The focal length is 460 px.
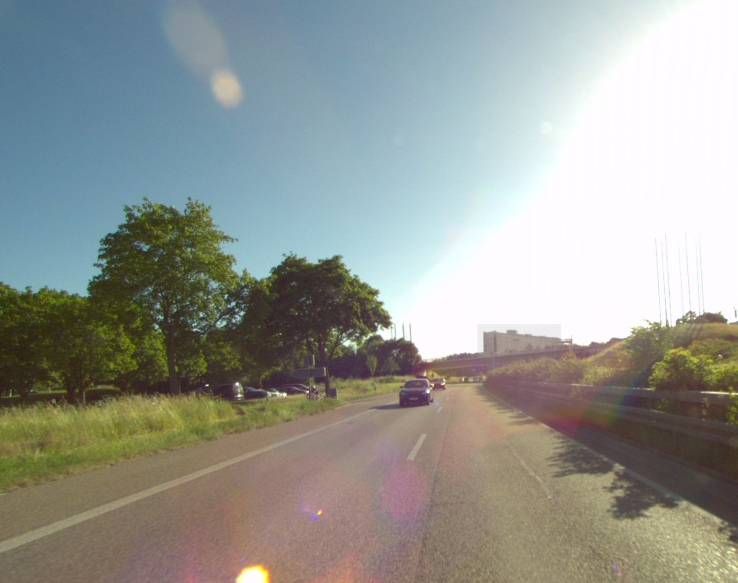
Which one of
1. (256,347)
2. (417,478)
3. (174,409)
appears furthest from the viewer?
(256,347)

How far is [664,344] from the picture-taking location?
1100 cm

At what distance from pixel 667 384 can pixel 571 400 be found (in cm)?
565

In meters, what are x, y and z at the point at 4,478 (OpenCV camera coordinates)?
(-6.16, 3.34, 8.91)

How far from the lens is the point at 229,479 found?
8456 millimetres

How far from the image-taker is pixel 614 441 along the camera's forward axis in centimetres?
913

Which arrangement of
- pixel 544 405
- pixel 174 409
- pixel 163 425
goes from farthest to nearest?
1. pixel 174 409
2. pixel 544 405
3. pixel 163 425

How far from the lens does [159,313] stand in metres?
38.3

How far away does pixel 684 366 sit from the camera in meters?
7.14

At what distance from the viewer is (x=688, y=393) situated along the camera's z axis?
703 cm

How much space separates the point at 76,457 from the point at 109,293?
839 inches

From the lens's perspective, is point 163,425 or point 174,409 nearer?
point 163,425

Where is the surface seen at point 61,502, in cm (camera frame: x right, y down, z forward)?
(-453, 324, 750)

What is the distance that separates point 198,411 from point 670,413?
54.7 ft

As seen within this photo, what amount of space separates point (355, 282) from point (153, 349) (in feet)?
103

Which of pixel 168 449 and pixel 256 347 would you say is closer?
pixel 168 449

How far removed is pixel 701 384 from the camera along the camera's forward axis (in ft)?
23.9

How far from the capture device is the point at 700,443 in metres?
5.94

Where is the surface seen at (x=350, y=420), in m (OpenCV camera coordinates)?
(-0.68, 5.38, 19.00)

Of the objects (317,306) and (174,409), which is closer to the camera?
(174,409)

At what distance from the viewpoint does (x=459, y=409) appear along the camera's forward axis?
2183 centimetres

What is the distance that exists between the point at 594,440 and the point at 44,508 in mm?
10141

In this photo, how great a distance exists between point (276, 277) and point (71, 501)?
29.4 m
